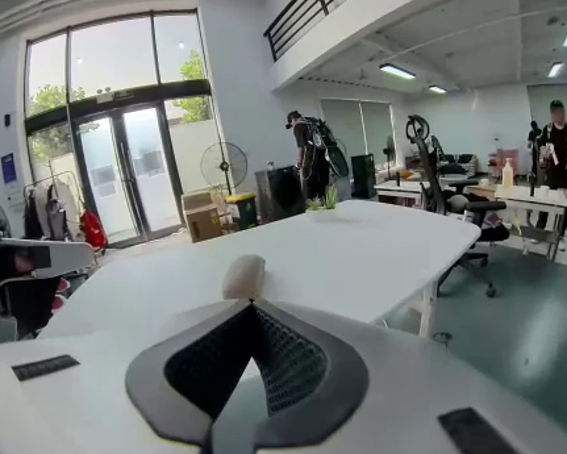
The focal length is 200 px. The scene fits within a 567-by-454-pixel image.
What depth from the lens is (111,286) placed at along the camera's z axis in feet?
1.495

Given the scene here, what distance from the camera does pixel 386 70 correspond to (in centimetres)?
268.6

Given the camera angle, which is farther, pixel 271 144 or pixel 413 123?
pixel 271 144

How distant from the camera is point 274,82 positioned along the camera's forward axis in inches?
125.46

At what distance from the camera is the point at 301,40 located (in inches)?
88.93

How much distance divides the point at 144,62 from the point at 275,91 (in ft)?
8.349

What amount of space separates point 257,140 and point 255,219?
155.0 centimetres

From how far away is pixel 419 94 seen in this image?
4.746m

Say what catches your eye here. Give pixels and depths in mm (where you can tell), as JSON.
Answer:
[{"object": "case", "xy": [242, 275], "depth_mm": 380}, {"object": "small plant", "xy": [324, 199]}]

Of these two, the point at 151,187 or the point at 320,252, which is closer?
the point at 320,252

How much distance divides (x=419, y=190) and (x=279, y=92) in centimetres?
312.9

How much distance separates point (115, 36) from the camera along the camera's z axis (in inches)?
68.45

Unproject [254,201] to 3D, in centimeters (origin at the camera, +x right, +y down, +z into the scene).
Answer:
(-43.8, -37.7, 297.7)

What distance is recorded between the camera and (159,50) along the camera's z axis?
227.1 centimetres

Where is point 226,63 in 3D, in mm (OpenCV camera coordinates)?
(-962, -2956, 2792)

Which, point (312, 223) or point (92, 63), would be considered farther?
point (92, 63)

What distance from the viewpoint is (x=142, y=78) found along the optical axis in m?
2.276

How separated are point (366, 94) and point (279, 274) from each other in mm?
6318
